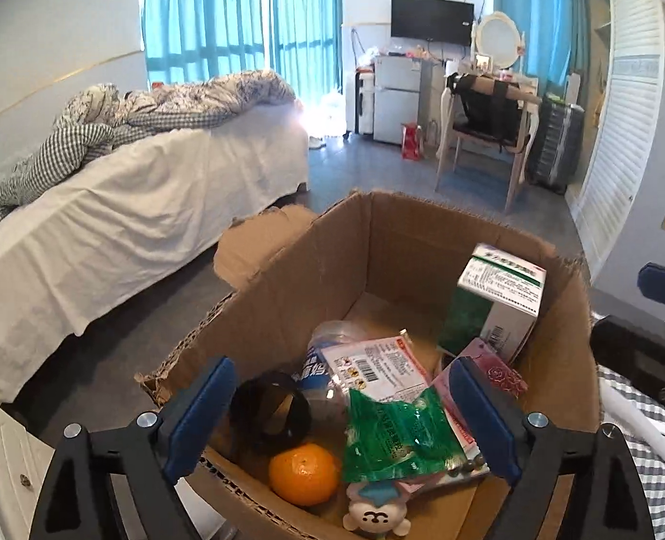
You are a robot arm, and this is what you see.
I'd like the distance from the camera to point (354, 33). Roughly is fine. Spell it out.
Two hundred twenty-one centimetres.
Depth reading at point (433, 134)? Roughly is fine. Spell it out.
Two hundred twenty-two centimetres.
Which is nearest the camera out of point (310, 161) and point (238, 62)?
Point (310, 161).
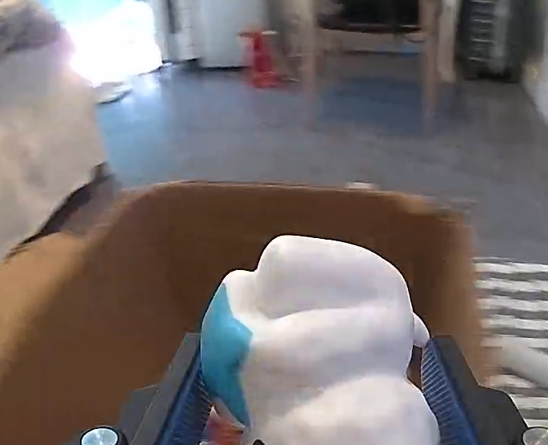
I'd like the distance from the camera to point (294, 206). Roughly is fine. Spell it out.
Thirty-five centimetres.
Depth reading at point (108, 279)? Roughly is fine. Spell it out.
Thirty-three centimetres.
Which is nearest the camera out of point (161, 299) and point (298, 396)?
Point (298, 396).
